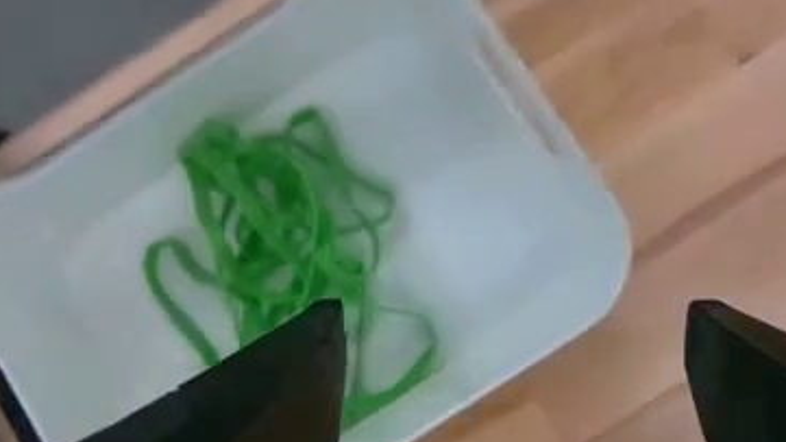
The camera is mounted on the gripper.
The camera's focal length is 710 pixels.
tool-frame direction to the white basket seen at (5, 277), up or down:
down
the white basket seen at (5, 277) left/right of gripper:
left
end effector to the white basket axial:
13 cm
